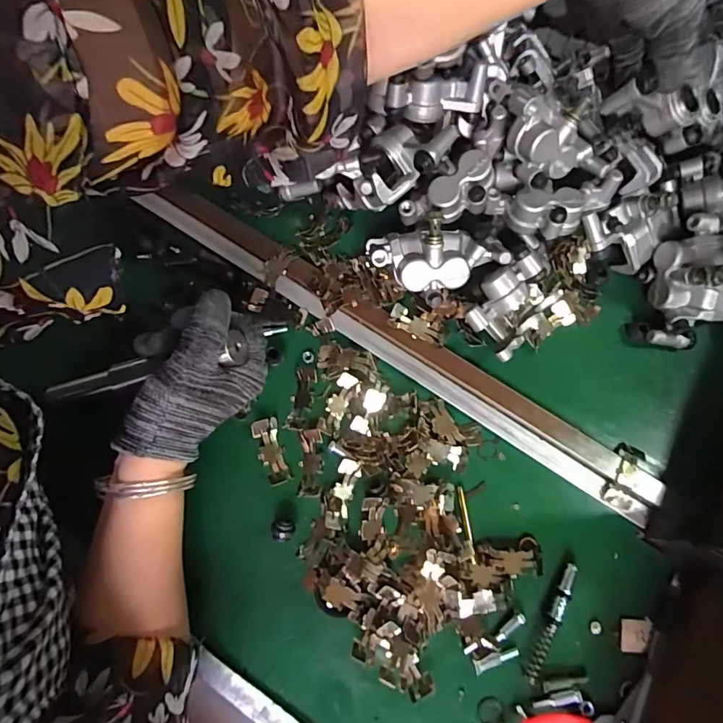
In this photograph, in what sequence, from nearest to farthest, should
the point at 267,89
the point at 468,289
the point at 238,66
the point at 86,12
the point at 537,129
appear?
the point at 86,12, the point at 238,66, the point at 267,89, the point at 537,129, the point at 468,289

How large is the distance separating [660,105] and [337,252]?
281 millimetres

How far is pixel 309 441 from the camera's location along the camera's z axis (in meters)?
0.377

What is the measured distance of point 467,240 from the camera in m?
0.392

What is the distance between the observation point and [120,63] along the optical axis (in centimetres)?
16.7

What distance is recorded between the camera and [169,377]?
11.34 inches

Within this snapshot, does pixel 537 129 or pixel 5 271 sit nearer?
pixel 5 271

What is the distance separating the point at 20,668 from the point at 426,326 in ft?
1.079

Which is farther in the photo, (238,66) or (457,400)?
(457,400)

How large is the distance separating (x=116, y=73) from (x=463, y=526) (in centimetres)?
34.8

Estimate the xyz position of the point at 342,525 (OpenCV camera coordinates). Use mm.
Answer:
(-14, 128, 364)

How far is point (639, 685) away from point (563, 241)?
0.359m

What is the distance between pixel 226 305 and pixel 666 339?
1.193 ft

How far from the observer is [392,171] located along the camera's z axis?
385 millimetres

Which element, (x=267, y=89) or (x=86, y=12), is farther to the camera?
(x=267, y=89)

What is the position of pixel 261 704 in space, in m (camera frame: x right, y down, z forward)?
(-0.070, 0.240, 0.331)

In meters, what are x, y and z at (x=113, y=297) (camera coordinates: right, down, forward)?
(-0.109, -0.028, 0.207)

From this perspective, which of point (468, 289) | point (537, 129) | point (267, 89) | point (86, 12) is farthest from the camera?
point (468, 289)

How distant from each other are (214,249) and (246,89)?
9.52 inches

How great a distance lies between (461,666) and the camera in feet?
1.111

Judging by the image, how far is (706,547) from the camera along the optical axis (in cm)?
29.8

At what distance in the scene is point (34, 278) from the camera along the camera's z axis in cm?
17.8

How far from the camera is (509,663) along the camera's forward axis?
33.7cm
